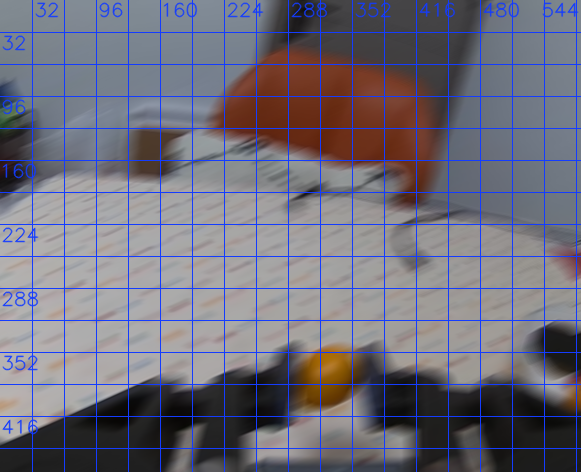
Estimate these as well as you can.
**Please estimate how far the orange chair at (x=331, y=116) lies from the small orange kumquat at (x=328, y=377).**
80.2 centimetres

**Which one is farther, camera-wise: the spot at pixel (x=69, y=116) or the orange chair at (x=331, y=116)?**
the spot at pixel (x=69, y=116)

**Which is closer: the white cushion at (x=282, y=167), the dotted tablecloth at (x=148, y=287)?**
the dotted tablecloth

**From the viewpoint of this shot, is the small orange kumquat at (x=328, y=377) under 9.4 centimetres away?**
no

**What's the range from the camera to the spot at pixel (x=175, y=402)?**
9.0 centimetres

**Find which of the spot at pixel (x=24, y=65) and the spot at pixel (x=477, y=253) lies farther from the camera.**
the spot at pixel (x=24, y=65)

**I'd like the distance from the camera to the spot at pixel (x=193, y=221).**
40.0 centimetres

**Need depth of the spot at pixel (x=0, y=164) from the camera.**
133.8 centimetres

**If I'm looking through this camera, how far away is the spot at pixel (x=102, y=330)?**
24.8 centimetres

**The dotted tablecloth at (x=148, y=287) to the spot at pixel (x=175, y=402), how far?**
22.3 centimetres

